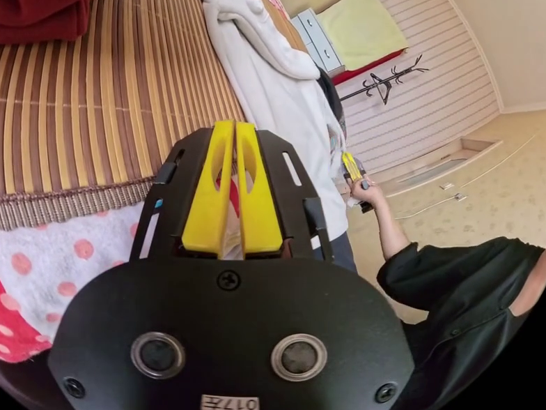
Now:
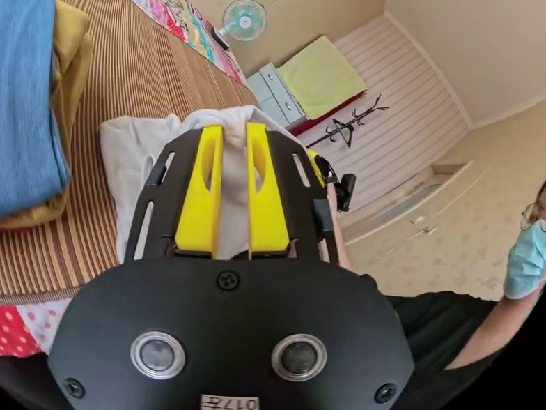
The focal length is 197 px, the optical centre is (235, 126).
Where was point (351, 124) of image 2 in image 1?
[389, 81]
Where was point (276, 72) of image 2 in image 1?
[316, 18]
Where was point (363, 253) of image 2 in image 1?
[394, 211]
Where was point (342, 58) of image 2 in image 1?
[385, 12]
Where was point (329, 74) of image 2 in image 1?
[370, 26]
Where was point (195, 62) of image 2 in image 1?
out of view
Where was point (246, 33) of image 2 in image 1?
out of view
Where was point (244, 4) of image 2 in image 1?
out of view
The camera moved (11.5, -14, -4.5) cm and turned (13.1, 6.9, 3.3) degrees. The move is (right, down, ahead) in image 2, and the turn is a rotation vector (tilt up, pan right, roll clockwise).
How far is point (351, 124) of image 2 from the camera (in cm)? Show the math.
In image 1: (389, 81)
Lens distortion: too large to triangulate
Depth by eye: about 225.5 cm
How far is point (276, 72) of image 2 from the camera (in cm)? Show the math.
In image 1: (316, 18)
Lens distortion: too large to triangulate
Depth by eye: about 241.5 cm
